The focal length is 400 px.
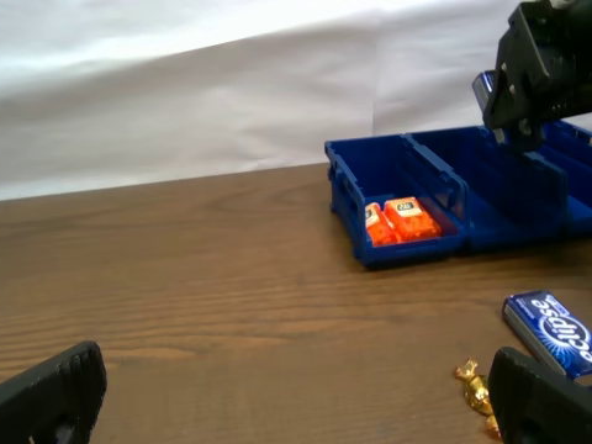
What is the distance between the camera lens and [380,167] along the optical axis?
1.670ft

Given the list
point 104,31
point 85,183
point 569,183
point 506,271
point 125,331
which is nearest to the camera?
point 125,331

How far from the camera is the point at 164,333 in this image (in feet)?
1.12

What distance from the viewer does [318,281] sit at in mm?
391

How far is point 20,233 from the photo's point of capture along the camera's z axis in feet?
1.65

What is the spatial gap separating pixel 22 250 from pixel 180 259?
0.665 ft

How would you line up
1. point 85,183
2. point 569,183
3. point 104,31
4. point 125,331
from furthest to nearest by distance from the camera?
point 85,183 > point 104,31 > point 569,183 > point 125,331

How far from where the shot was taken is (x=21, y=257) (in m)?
0.46

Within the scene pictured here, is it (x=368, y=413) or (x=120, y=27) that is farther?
(x=120, y=27)

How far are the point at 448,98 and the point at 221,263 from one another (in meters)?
0.42

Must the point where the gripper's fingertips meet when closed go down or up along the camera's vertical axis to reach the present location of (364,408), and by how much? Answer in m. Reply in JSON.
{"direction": "down", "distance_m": 0.092}

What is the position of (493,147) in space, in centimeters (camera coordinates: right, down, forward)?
(23.1, -8.7, 47.0)

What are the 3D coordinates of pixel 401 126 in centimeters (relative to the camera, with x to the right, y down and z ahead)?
(16.2, -14.7, 61.7)

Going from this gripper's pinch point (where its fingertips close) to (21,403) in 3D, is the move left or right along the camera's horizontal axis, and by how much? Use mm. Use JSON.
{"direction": "left", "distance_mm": 49}

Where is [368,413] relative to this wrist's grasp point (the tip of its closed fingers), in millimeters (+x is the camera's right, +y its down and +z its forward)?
(50, 93, 172)

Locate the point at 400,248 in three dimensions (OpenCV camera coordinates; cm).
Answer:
(9.9, 2.5, 38.1)

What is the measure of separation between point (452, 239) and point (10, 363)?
400 millimetres

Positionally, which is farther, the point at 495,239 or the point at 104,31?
the point at 104,31

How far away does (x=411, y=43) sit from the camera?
0.55m

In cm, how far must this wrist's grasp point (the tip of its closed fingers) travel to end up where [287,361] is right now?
22.6

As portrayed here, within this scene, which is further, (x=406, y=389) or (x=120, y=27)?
(x=120, y=27)

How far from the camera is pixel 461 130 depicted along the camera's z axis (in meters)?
0.50

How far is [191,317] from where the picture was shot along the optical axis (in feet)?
1.17

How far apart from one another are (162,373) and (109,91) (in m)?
0.41

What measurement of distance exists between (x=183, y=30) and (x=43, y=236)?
1.047ft

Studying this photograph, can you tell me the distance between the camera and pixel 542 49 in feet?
0.89

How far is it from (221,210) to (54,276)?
0.20 metres
